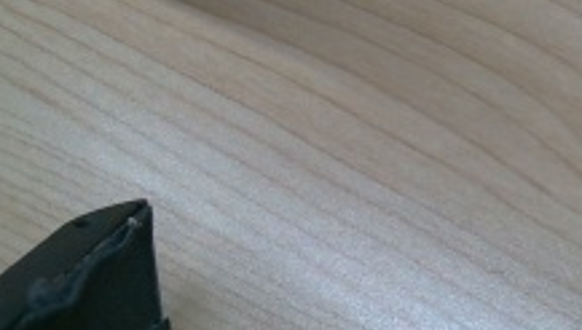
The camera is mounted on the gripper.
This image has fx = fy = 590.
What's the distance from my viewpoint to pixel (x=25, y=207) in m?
0.118 m
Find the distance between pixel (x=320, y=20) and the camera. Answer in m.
0.133 m
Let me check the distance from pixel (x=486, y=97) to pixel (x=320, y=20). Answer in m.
0.041 m
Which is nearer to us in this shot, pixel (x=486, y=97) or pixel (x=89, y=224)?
pixel (x=89, y=224)
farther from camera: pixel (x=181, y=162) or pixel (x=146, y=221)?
pixel (x=181, y=162)
